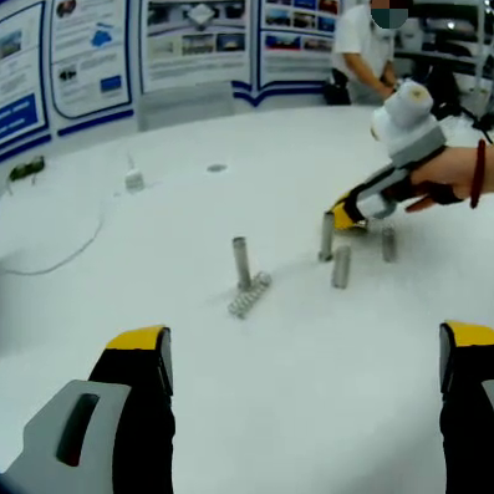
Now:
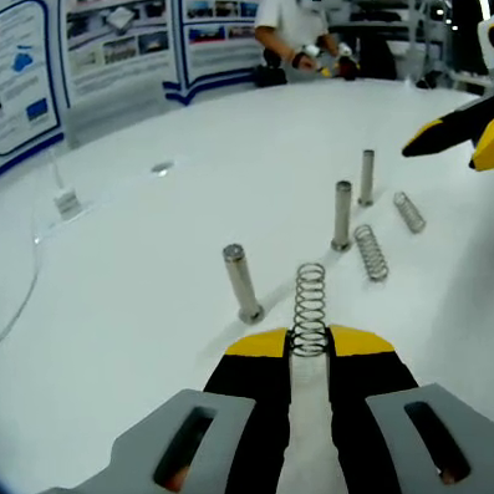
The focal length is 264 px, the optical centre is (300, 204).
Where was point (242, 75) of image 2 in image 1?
[312, 86]
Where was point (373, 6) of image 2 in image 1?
[446, 37]
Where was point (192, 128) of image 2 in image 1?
[250, 137]
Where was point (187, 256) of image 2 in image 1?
[217, 240]
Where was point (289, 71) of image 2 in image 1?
[356, 92]
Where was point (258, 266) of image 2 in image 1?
[262, 257]
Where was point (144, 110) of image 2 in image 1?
[215, 104]
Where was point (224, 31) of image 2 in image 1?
[300, 42]
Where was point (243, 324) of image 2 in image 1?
[238, 291]
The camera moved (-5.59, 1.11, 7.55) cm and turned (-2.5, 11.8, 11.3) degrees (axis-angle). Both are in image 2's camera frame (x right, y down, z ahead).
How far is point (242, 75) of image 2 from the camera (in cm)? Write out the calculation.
Match in image 1: (312, 86)
Lens distortion: too large to triangulate
Depth ≈ 234.4 cm
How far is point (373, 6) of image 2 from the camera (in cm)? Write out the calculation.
Match in image 1: (446, 37)
Lens distortion: too large to triangulate
Depth ≈ 296.8 cm
